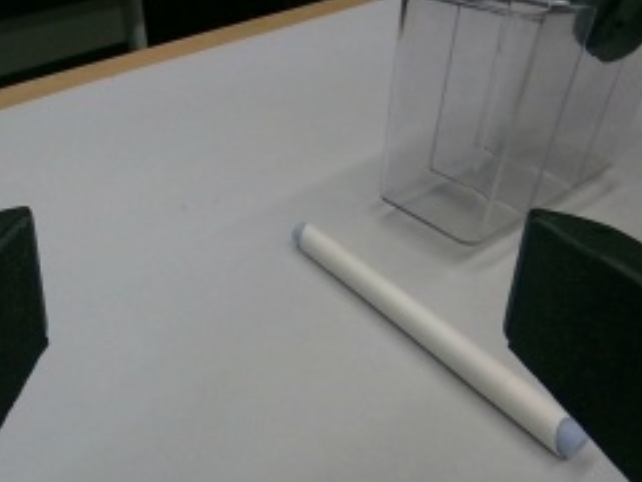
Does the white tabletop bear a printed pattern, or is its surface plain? The surface of the tabletop is plain, with no printed pattern.
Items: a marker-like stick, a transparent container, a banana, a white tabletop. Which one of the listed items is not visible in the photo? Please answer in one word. Banana
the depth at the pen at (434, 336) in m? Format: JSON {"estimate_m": 0.230}
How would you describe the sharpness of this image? The image is somewhat soft and lacks fine detail.
